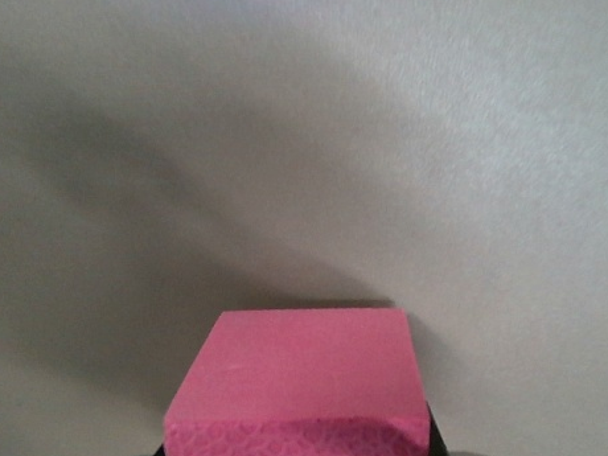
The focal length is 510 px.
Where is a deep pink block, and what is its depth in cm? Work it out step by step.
Location: (298, 417)
Edge pixels: (165, 428), (428, 428)
Apparent span = 428 - 165 = 263 px
True span ~ 5.7 cm
Distance from the camera = focal length * true span / apparent span = 510 * 5.7 / 263 = 11.1 cm
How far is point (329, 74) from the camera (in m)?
0.154
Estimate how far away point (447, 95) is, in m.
0.154
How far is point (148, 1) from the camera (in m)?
0.150
